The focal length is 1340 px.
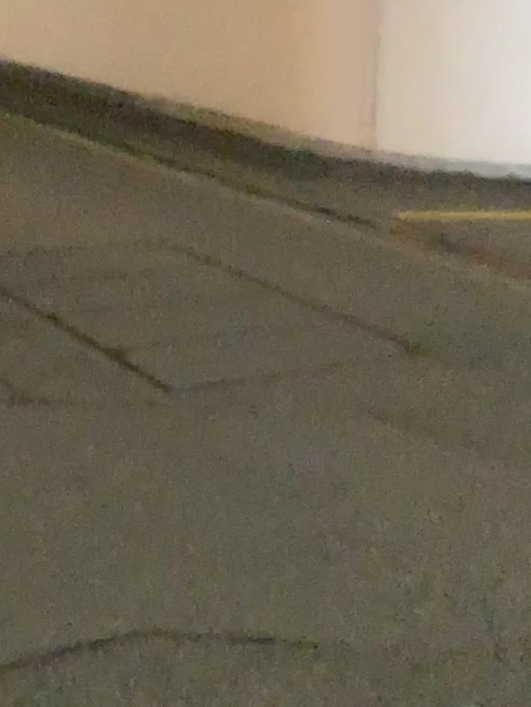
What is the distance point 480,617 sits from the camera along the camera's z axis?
3276 mm

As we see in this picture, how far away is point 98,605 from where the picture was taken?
3.23m

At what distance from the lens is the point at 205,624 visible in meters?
3.17

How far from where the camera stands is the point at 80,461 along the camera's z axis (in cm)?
408

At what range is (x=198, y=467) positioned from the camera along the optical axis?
13.4ft
